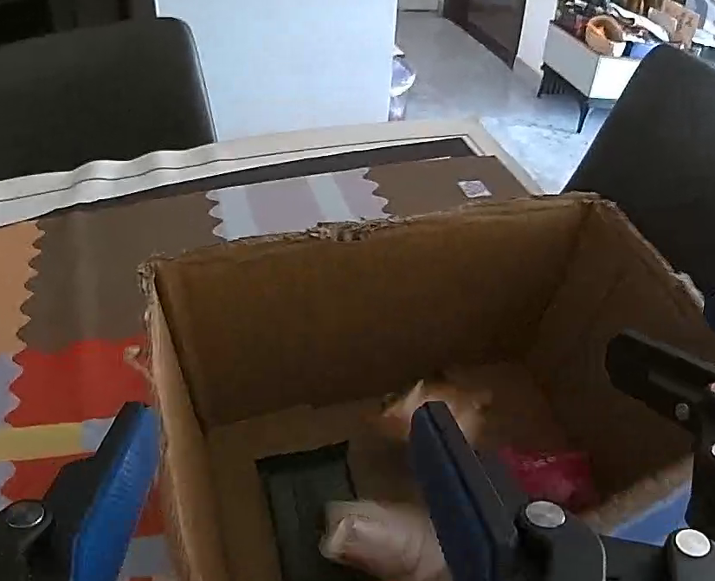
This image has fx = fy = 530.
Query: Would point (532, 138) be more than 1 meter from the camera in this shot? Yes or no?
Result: Yes
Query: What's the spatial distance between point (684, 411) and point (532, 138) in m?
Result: Approx. 2.247 meters
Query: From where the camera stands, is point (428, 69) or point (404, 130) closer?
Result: Point (404, 130)
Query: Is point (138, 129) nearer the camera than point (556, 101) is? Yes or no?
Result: Yes
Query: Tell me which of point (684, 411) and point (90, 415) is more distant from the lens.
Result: Point (90, 415)
